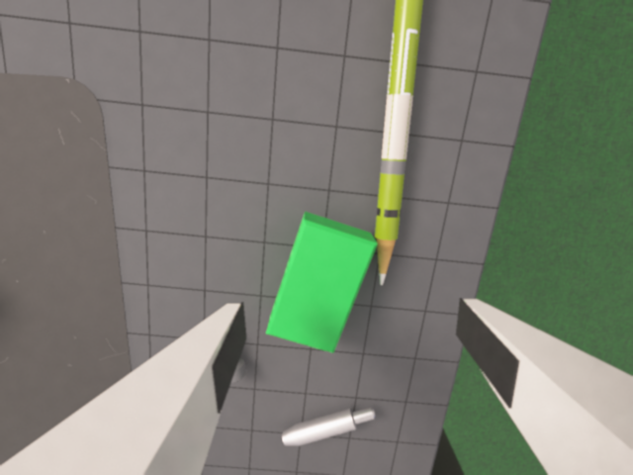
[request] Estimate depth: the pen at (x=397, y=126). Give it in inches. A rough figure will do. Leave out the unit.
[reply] 5
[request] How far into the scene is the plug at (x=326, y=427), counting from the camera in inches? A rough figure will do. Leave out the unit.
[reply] 6
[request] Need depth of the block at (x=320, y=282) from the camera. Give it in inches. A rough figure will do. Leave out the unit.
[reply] 5
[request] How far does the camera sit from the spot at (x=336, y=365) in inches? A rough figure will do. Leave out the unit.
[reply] 6
